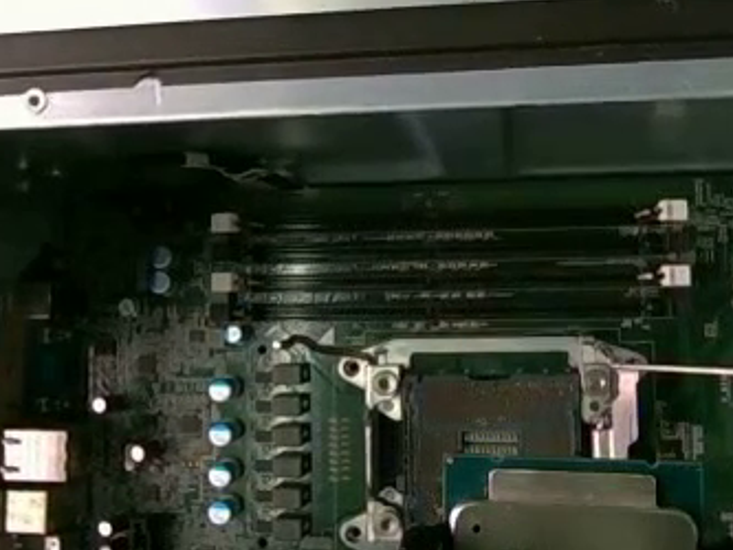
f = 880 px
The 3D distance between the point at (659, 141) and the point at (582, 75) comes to 10 cm.
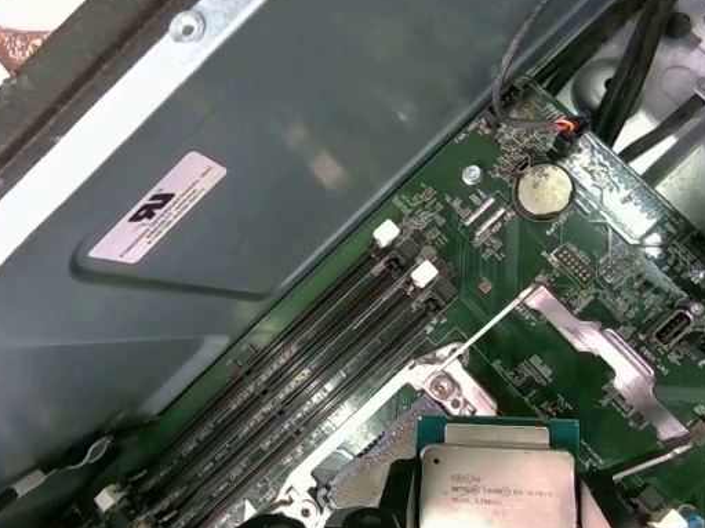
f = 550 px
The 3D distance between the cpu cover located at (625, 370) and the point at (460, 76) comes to 10 cm.
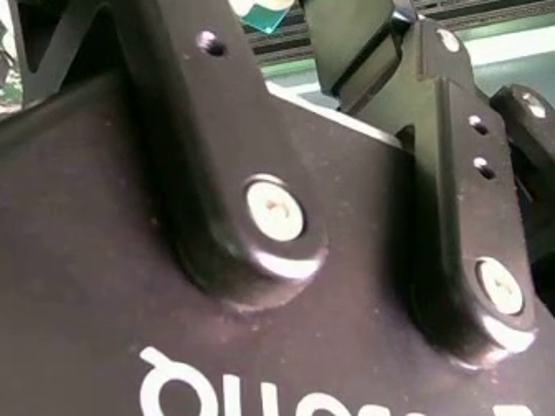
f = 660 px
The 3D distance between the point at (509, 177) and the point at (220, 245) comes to 6 cm.
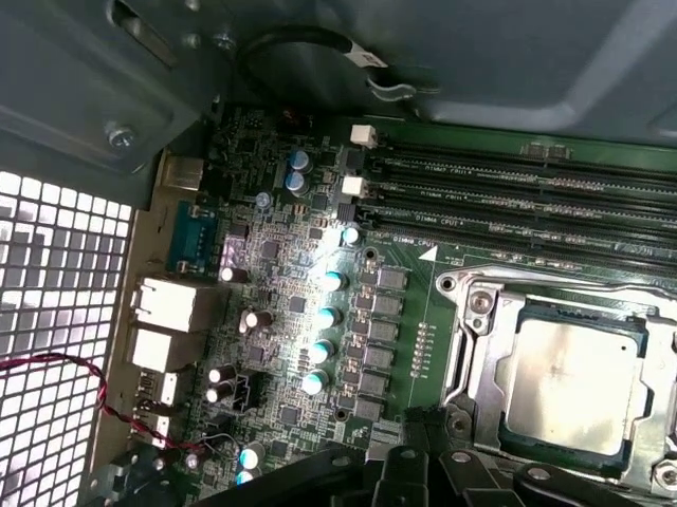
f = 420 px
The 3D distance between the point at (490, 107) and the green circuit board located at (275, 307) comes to 12 cm.
